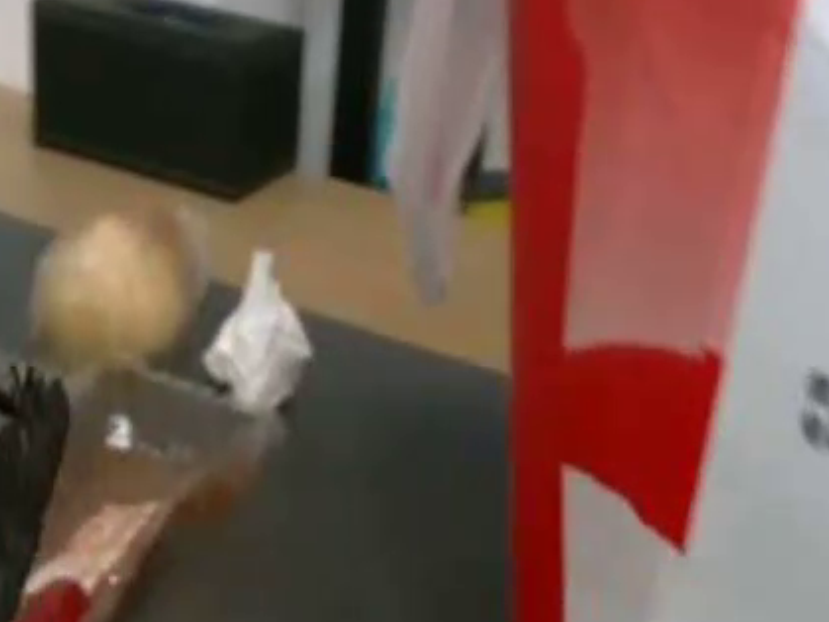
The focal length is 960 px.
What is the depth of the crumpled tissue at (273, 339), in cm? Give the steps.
Actual size ~ 5.1 cm
Opposite edges: (228, 317), (309, 358)
Size in pixels = sqrt((309 - 228)**2 + (358 - 317)**2) = 91 px
Distance = focal length * actual size / size in pixels = 960 * 5.1 / 91 = 53.8 cm
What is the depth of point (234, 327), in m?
0.527
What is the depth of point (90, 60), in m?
0.785
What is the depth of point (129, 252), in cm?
52.5
